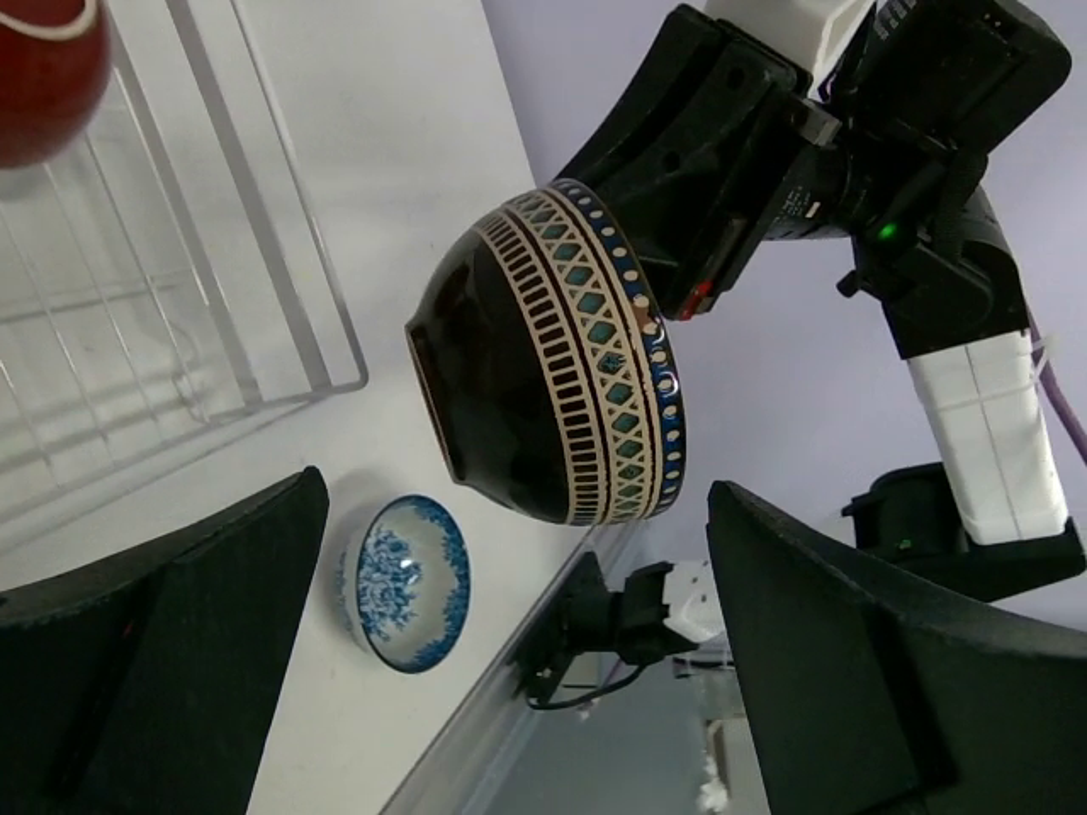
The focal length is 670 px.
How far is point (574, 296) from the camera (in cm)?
16.9
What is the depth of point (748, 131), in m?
0.228
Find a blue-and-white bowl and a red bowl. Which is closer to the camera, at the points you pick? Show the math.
Blue-and-white bowl: at (405, 576), depth ≈ 50.5 cm
Red bowl: at (55, 41), depth ≈ 25.1 cm
Depths: 25.1 < 50.5
Answer: red bowl
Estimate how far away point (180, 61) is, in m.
0.420
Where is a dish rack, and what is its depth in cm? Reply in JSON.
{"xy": [175, 318], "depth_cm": 39.1}
